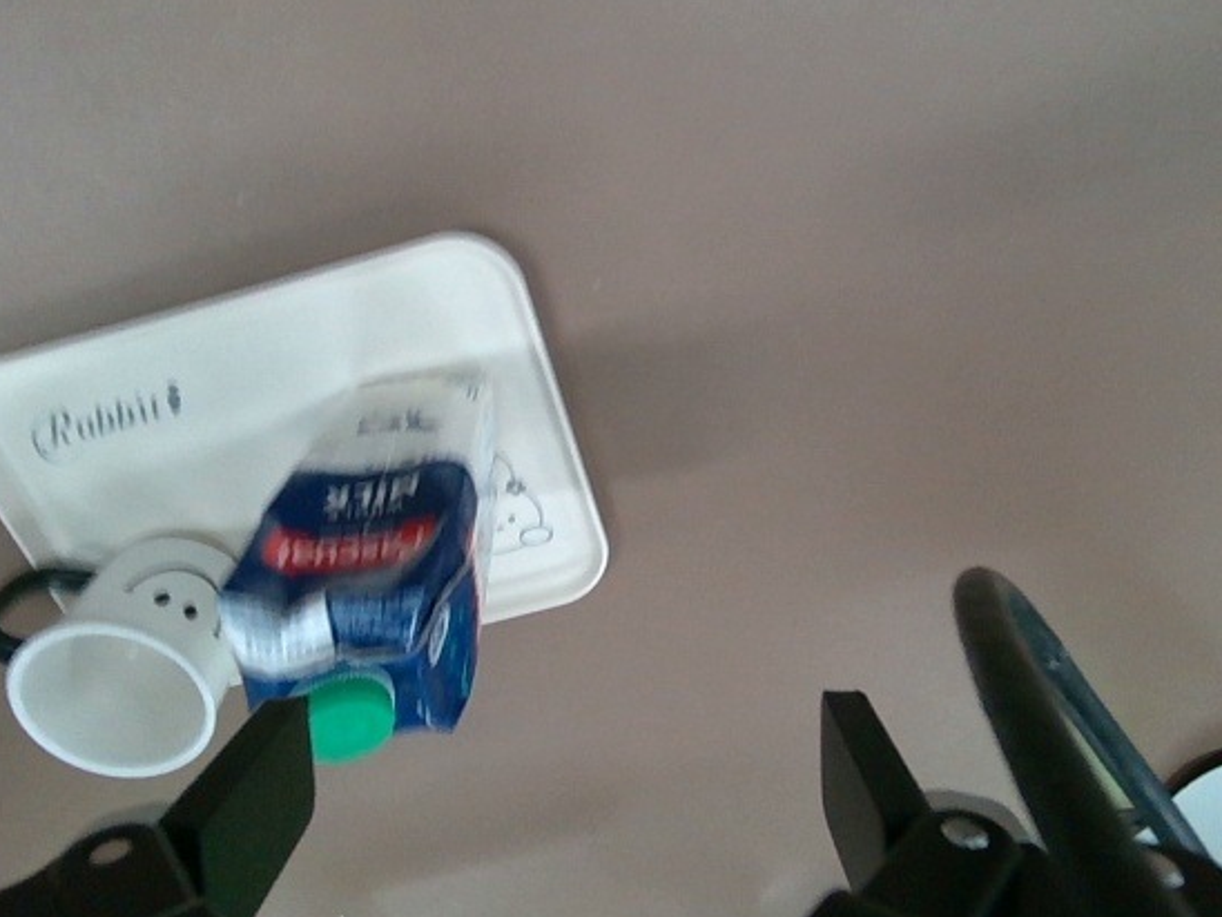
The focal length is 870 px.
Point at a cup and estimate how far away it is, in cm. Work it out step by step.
Position in the image: (114, 688)
Edges: (97, 573), (163, 772)
Apparent size = √((163 - 97)² + (772 - 573)²) = 210 px
Actual size ≈ 11.0 cm
Distance = focal length · actual size / apparent size = 870 · 11.0 / 210 = 45.6 cm
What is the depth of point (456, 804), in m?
0.576
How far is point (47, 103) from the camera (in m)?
0.386
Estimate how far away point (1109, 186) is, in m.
0.420
